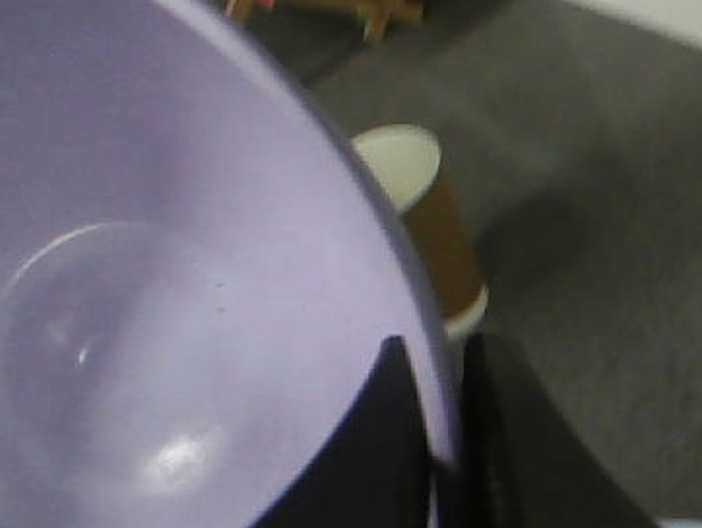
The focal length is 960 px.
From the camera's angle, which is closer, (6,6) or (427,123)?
(6,6)

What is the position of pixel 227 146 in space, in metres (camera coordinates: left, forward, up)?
(0.020, 0.156, 0.019)

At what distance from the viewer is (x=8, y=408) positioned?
0.191m

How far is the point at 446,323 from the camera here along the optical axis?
23.92 inches

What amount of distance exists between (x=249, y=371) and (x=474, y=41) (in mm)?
771

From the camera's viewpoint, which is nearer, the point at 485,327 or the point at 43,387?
the point at 43,387

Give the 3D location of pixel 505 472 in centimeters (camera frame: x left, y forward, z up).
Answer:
(-1.4, 8.6, -1.8)

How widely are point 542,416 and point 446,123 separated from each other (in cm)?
73.1

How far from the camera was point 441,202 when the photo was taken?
0.553 meters

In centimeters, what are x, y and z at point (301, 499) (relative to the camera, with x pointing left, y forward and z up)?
(0.4, 8.3, -1.9)

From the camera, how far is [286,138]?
143 mm

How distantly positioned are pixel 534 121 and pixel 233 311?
2.041 ft

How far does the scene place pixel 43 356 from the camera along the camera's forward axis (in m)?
0.189

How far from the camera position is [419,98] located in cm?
85.9

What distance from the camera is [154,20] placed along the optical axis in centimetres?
13.8

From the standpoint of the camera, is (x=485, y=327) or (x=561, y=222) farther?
(x=561, y=222)

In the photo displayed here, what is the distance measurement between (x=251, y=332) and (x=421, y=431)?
86 mm

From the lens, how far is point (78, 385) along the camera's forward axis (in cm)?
18.8

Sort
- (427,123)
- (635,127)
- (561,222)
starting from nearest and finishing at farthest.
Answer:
(561,222), (635,127), (427,123)

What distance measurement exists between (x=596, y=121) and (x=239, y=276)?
1.986ft

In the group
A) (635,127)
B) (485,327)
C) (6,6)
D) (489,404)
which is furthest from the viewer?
(635,127)

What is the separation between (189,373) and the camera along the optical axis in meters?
0.183

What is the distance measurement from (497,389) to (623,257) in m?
0.538
